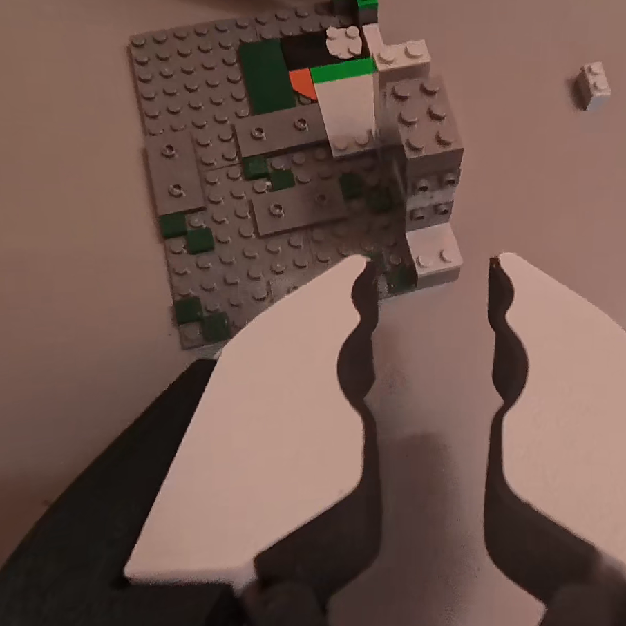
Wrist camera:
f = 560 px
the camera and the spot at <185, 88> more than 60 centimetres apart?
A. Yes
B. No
B
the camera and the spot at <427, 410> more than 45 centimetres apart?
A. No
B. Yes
A
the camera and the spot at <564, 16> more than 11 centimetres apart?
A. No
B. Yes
B
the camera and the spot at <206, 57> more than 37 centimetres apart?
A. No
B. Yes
A
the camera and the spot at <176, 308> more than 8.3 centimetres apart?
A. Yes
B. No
A
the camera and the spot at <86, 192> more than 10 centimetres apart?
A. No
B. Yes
B
